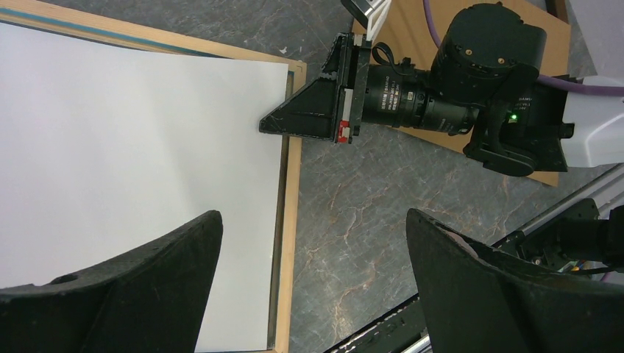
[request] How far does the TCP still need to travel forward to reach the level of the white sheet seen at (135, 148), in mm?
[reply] 148 millimeters
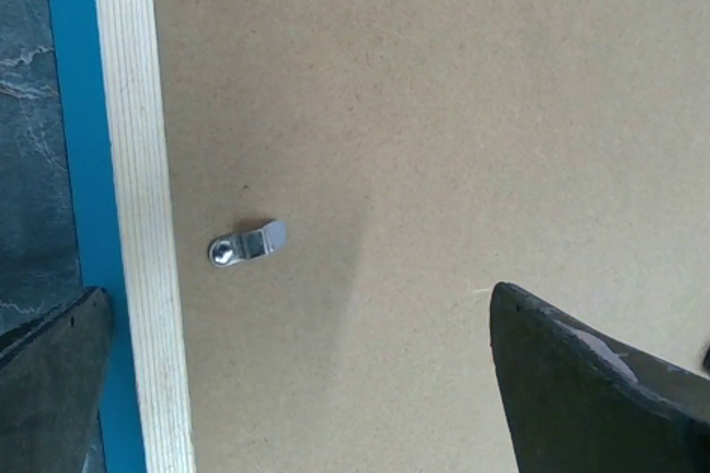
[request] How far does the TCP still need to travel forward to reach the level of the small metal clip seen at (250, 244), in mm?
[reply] 24 millimeters
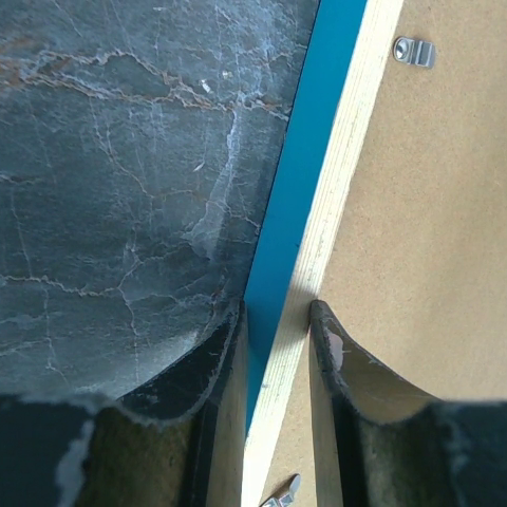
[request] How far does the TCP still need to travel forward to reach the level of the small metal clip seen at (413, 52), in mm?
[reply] 68 millimeters
